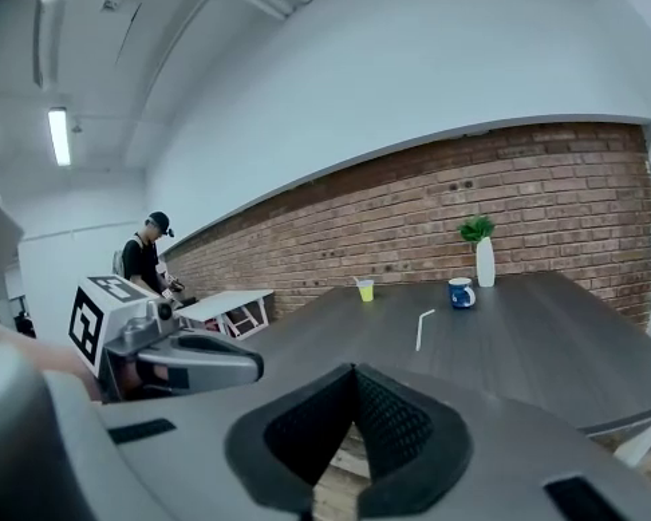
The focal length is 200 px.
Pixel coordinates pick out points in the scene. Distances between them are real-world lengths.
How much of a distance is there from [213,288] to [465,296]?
8.147ft

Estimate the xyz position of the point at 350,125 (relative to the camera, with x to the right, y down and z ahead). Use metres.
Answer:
(0.106, -0.671, 0.892)

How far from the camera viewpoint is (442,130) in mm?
672

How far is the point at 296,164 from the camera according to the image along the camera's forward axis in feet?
3.654

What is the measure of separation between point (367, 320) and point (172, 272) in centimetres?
380.6

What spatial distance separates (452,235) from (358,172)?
0.599 meters

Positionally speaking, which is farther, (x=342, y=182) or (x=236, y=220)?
(x=236, y=220)

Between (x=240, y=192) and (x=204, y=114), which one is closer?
(x=240, y=192)

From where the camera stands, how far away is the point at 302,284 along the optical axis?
143.5cm

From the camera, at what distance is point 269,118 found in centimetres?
117.7

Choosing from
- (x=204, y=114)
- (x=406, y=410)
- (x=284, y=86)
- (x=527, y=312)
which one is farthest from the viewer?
(x=204, y=114)

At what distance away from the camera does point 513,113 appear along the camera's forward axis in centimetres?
48.6

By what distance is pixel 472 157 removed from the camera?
2.373 ft

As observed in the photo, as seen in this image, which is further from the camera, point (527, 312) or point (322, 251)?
point (322, 251)

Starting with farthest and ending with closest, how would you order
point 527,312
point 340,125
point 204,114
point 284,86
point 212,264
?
point 212,264, point 204,114, point 284,86, point 340,125, point 527,312

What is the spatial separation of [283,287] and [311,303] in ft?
1.830

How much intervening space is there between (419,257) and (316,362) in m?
0.727

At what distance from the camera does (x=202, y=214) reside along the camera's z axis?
186.3 centimetres

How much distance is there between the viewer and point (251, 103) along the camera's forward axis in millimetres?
1258

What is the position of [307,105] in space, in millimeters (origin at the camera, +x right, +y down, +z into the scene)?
(-127, -885, 1005)

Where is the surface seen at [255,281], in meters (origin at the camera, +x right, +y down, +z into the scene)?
(-0.620, 0.185, 1.754)

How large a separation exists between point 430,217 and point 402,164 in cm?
30.8

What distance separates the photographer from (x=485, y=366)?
12.06 inches
